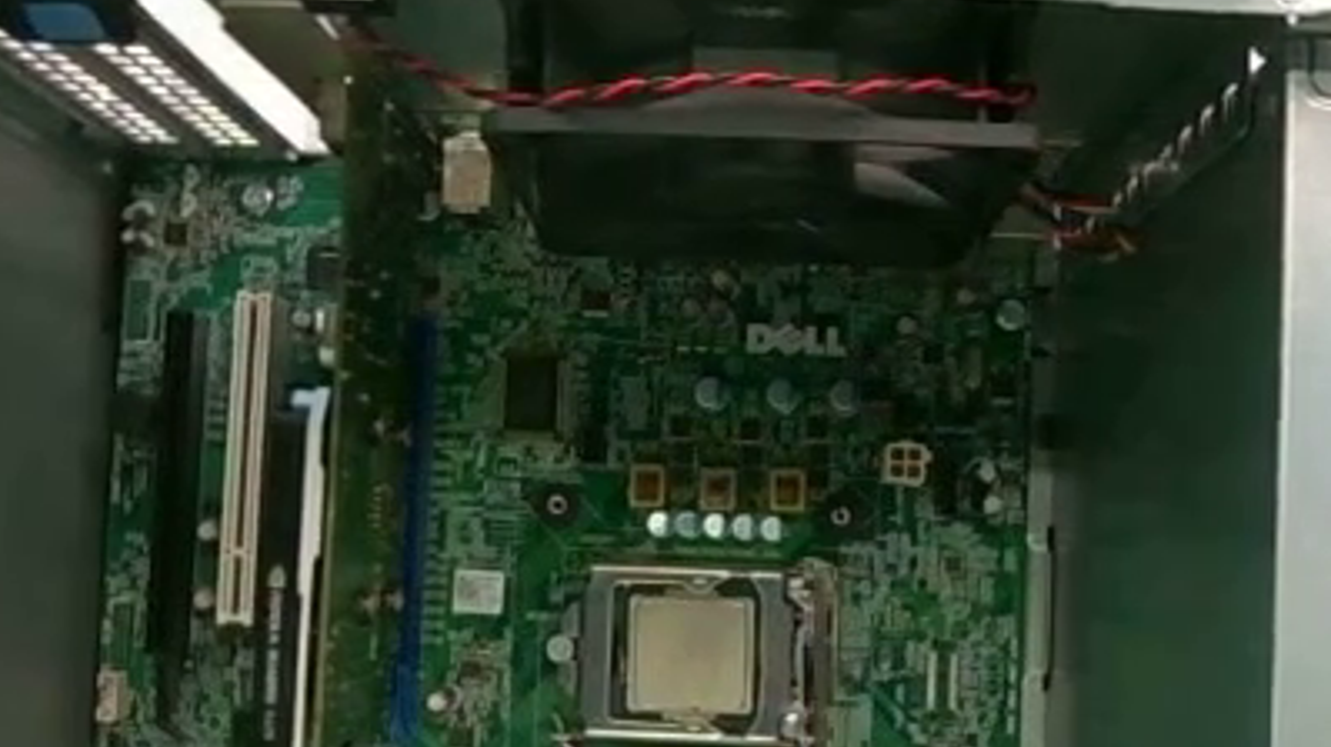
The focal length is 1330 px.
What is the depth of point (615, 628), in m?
0.34
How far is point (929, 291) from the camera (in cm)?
35.4
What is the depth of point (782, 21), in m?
0.21
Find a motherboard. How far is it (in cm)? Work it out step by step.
Pixel: (505, 538)
Edges: (106, 570), (1024, 650)
Size in the image = √((1024 - 106)² + (650 - 570)²) = 921 px
True size ≈ 24.3 cm
Distance = focal length × true size / size in the image = 1330 × 24.3 / 921 = 35.1 cm
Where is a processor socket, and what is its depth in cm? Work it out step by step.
Pixel: (688, 648)
Edges: (692, 568), (692, 741)
Size in the image = 741 - 568 = 173 px
True size ≈ 4.5 cm
Distance = focal length × true size / size in the image = 1330 × 4.5 / 173 = 34.6 cm
